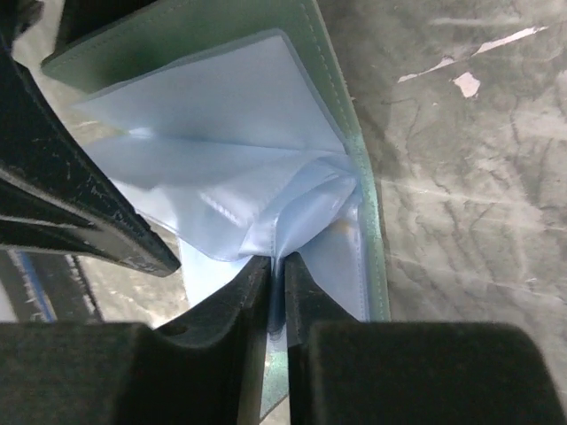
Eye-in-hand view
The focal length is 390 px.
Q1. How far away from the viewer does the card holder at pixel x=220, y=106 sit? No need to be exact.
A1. Roughly 6 in.

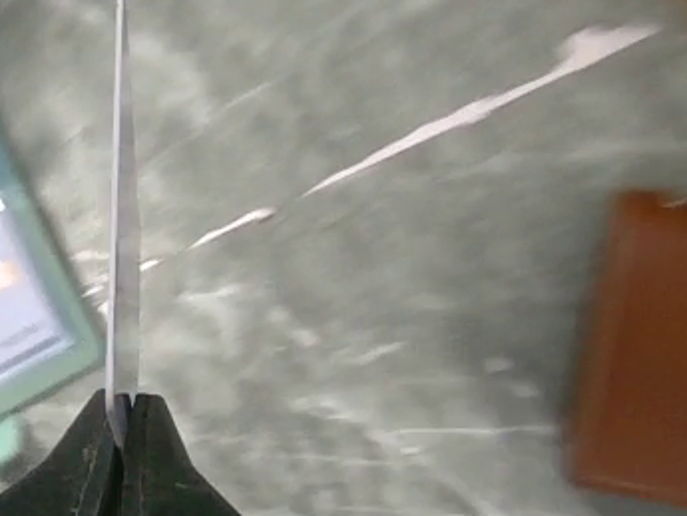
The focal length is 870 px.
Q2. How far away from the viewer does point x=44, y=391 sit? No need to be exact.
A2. Roughly 11 in.

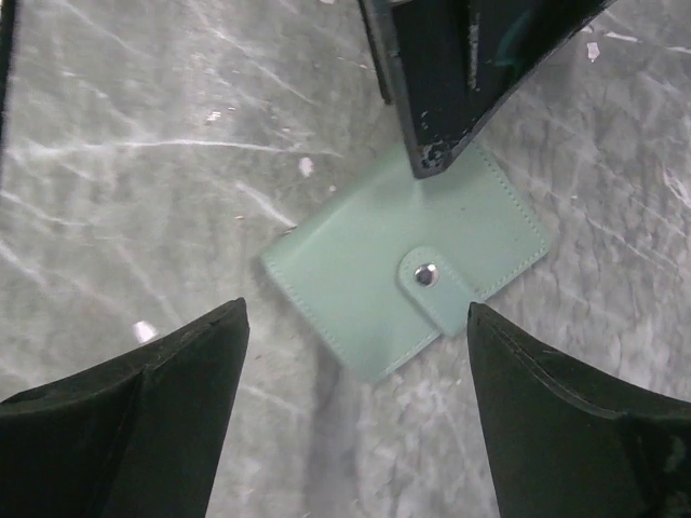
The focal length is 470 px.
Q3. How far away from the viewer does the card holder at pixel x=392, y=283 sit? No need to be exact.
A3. Roughly 8 in.

